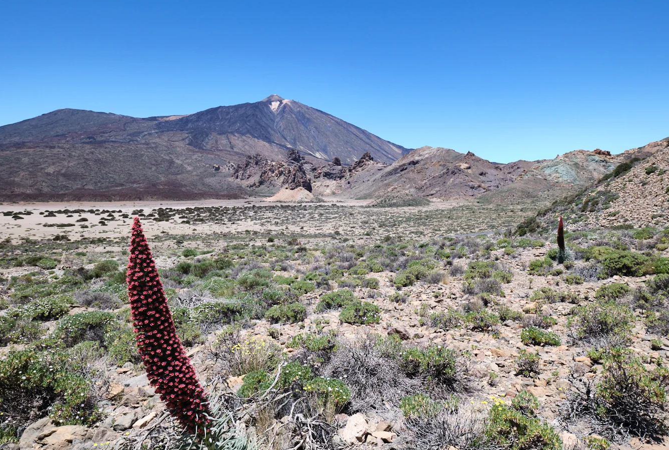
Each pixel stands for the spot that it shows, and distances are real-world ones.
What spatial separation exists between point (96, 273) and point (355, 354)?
1356cm

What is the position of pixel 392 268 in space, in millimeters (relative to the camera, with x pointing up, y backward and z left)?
(-1635, -12103, -2143)

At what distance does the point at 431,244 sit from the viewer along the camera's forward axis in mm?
17749

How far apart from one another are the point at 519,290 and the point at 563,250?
320 cm

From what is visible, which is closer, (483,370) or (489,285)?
(483,370)

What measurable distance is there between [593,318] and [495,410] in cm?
337

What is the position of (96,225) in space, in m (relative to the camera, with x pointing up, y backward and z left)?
(-0.29, -39.41, 26.49)

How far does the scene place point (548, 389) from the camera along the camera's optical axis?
13.2ft

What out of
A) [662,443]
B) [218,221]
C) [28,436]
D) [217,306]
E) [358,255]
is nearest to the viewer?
[662,443]

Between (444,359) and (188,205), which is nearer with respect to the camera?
(444,359)

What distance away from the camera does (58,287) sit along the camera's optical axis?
1169 cm

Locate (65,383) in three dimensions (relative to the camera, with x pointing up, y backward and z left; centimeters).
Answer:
(-205, -440, 343)

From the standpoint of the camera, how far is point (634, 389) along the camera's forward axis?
3.30 metres

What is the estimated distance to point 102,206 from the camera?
228 ft

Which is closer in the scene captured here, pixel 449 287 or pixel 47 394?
pixel 47 394

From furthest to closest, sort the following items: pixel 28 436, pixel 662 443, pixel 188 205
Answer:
pixel 188 205 → pixel 28 436 → pixel 662 443

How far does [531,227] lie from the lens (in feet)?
64.7

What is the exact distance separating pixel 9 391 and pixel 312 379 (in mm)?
3743

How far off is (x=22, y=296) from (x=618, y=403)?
47.7ft

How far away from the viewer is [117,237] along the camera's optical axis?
31194 mm

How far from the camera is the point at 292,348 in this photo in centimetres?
588

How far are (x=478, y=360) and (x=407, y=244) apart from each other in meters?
14.0

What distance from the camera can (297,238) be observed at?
1060 inches
